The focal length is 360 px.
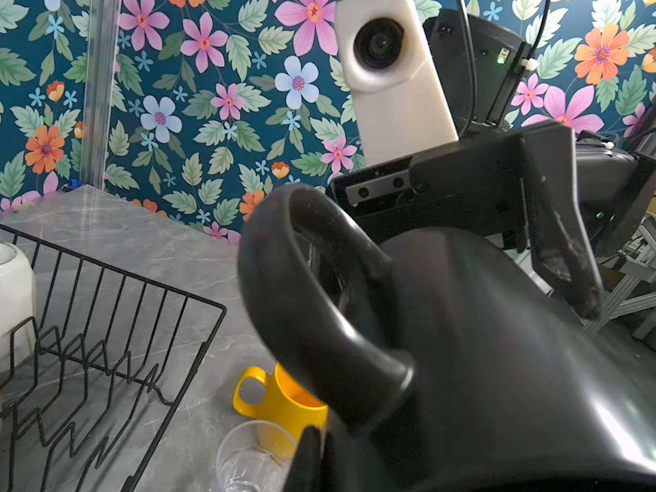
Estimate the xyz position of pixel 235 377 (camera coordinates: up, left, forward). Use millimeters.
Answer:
(-174, 131, 515)

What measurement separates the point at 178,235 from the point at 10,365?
1.271 ft

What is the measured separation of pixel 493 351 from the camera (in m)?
0.066

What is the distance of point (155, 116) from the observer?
0.756 meters

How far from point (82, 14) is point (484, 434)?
859 mm

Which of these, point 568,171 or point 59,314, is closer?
point 568,171

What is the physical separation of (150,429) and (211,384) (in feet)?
0.291

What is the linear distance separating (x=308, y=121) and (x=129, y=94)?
0.371 metres

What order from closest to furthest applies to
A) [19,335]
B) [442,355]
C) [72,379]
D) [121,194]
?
[442,355], [19,335], [72,379], [121,194]

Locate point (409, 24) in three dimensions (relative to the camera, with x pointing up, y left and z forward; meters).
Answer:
(0.085, -0.033, 0.144)

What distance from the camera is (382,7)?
0.464ft

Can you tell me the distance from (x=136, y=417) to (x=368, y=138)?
41.4 cm

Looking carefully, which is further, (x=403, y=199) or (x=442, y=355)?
(x=403, y=199)

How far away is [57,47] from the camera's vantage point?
0.629 meters

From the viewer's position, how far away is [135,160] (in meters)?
0.803

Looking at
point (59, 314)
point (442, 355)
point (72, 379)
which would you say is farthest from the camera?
point (59, 314)

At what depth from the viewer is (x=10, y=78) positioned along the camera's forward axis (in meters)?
0.570

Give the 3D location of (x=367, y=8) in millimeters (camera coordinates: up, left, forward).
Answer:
(90, -16, 142)

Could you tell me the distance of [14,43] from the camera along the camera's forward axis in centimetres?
55.6

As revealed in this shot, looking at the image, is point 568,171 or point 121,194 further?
point 121,194

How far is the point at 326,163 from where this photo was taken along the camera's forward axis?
74.9cm

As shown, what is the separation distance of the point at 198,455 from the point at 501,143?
0.431 meters

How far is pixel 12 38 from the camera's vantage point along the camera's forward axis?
55.1 cm
